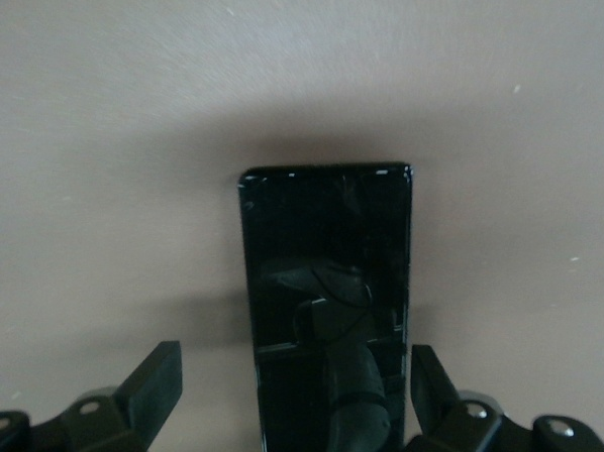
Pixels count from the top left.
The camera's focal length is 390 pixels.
<question>The phone near 326,229, relative to the gripper: left side or right side?
A: right
B: left</question>
<answer>A</answer>
<question>How much distance separates the camera from the phone near 326,229?
A: 0.299 m
B: 0.149 m</question>
<answer>B</answer>
<question>Estimate the vertical offset, in the gripper's frame, from the end-effector axis to the phone near 326,229.
A: down: 0.054 m
B: up: 0.054 m</question>
<answer>B</answer>
